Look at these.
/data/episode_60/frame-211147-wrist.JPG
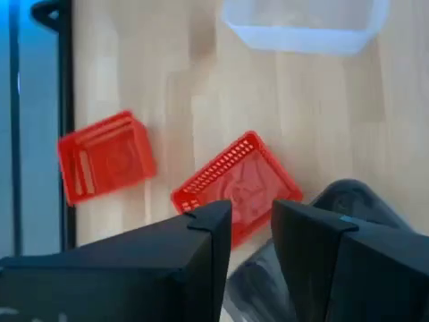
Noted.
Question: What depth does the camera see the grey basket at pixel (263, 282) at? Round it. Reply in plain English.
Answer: 35 centimetres from the camera.

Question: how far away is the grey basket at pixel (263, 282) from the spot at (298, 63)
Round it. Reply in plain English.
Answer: About 31 centimetres.

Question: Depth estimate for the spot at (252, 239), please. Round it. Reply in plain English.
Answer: That's 43 centimetres.

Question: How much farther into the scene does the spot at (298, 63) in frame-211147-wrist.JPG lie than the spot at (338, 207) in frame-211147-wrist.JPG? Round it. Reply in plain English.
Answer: Looks like 12 centimetres.

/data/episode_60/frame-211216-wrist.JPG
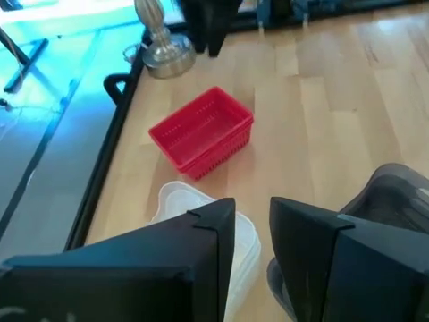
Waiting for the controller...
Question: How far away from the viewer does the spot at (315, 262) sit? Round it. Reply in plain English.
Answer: The spot at (315, 262) sits about 6 centimetres away.

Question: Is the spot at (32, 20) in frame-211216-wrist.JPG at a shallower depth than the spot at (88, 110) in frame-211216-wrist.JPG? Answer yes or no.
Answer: no

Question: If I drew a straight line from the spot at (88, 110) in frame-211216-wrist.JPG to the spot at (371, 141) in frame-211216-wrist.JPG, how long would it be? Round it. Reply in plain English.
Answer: My estimate is 221 centimetres.

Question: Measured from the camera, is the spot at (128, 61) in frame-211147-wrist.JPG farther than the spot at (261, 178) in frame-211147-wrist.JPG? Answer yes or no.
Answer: yes

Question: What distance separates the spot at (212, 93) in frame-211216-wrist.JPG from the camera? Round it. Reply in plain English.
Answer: It's roughly 55 centimetres from the lens.

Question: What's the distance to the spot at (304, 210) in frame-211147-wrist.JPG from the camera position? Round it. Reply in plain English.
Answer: It's roughly 9 centimetres from the lens.

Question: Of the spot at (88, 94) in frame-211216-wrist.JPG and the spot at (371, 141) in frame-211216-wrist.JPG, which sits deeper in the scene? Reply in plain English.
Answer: The spot at (88, 94) in frame-211216-wrist.JPG is the more distant one.

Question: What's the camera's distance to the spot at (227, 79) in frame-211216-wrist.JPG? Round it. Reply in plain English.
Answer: It's about 68 centimetres away.

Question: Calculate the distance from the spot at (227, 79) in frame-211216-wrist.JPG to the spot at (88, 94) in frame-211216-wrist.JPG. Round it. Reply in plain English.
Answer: Roughly 205 centimetres in a straight line.

